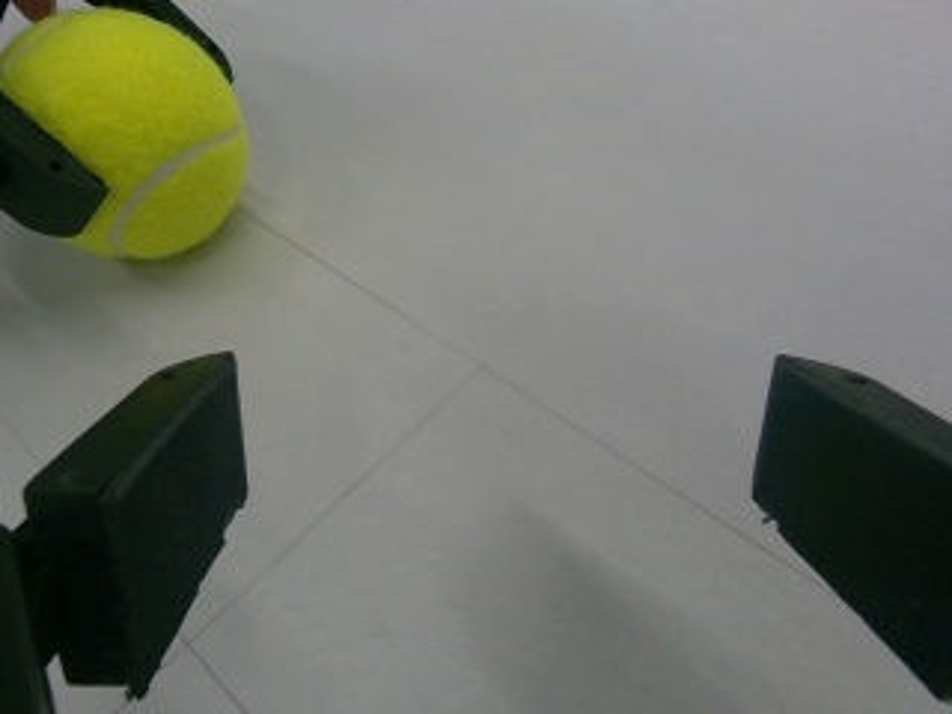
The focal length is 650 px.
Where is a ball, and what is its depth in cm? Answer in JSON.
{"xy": [129, 126], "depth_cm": 15.7}
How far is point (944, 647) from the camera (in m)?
0.066
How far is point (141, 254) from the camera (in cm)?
18.1
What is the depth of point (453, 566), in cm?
13.7
